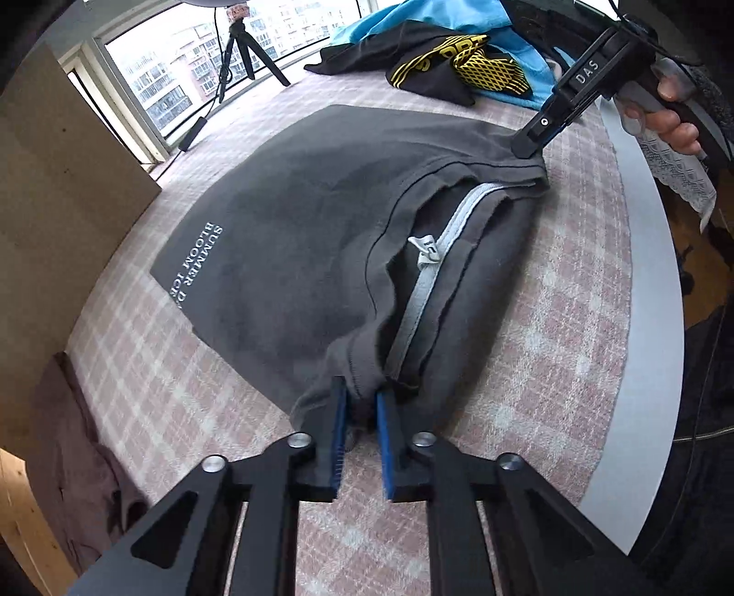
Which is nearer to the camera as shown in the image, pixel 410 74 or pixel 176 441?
pixel 176 441

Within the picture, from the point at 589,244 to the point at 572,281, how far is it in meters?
0.044

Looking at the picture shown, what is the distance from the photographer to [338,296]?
0.143 metres

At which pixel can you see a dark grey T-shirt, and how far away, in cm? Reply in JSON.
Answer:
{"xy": [317, 229], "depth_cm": 16.3}

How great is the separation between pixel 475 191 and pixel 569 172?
0.155m

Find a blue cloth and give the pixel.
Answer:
[413,13]

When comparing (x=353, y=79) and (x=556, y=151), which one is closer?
(x=556, y=151)

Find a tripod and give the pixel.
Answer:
(242, 50)

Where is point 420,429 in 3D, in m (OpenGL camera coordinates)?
(0.019, -0.040, -0.087)

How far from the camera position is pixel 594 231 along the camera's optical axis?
0.162 metres

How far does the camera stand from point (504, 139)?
18.1cm

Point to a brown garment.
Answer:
(77, 440)

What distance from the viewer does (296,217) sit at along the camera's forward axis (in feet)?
0.547

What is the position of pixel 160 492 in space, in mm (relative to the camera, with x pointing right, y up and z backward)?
(-166, -151, -149)

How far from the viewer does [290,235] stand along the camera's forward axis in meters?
0.163

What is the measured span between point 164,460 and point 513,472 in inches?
9.21

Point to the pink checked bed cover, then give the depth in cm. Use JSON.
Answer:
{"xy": [564, 293], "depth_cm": 14.9}

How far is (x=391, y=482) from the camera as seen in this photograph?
0.212 ft

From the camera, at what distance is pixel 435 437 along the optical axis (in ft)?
0.260

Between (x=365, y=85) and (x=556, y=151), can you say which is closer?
(x=556, y=151)

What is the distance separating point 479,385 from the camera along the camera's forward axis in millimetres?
139

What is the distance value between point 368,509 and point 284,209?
0.616ft
